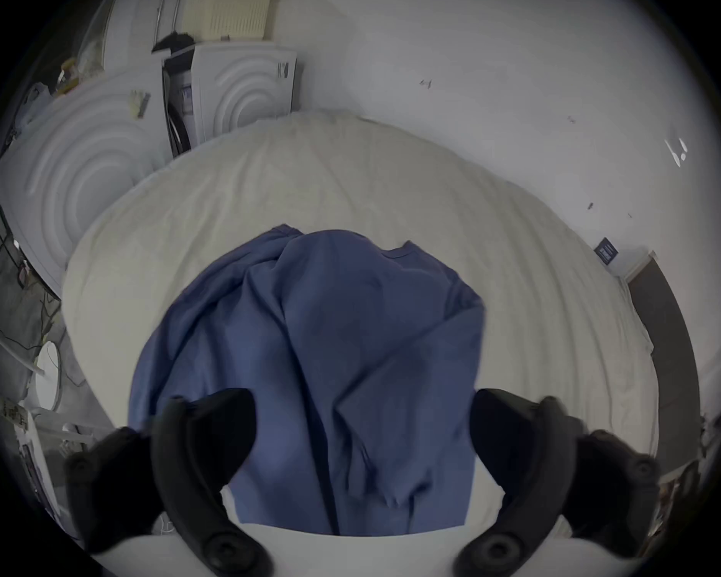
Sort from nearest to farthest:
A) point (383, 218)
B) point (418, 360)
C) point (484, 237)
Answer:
point (418, 360), point (383, 218), point (484, 237)

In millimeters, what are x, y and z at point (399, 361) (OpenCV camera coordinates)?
(37, 69, 199)

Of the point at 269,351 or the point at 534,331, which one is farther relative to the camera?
the point at 534,331

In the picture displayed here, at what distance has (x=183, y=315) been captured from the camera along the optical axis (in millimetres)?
168

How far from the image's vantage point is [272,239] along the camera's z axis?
251 mm

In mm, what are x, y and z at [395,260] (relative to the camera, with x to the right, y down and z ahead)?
(44, -36, 271)

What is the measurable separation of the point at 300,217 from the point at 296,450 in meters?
0.280

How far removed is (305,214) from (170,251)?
0.202 metres

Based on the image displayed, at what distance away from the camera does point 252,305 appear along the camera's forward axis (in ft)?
0.626

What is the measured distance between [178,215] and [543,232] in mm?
894

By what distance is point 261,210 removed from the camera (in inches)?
11.38

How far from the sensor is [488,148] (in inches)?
28.96

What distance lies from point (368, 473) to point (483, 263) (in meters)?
0.329

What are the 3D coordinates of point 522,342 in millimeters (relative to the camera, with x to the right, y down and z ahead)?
(229, 76, 249)

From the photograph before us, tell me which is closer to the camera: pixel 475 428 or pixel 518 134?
pixel 475 428

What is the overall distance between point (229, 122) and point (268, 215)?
66.0cm

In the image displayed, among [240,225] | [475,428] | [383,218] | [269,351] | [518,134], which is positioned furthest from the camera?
[518,134]

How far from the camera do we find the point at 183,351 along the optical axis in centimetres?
15.5

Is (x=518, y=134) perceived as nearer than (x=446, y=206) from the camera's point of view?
No

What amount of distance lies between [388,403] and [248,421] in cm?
13.2

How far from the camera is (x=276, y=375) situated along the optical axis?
0.160 m

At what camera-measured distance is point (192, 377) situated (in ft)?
0.471

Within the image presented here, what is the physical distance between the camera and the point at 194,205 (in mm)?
271
